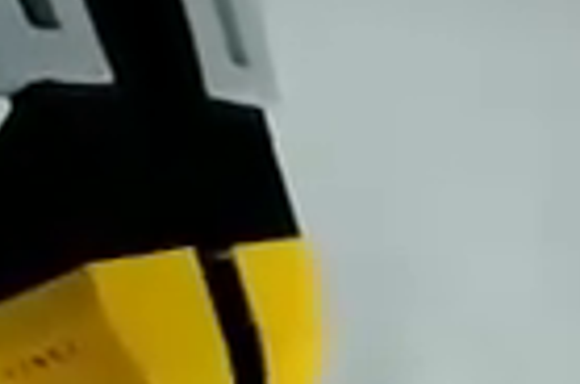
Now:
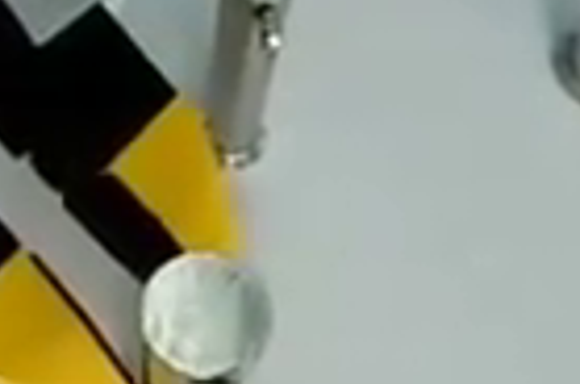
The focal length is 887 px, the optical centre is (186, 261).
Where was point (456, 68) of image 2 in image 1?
out of view
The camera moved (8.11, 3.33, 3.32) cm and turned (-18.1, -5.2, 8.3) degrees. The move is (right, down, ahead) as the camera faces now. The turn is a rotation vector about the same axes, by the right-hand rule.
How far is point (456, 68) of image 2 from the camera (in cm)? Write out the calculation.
Same point in image 1: out of view, so can't triangulate
Estimated depth ~ 23.0 cm
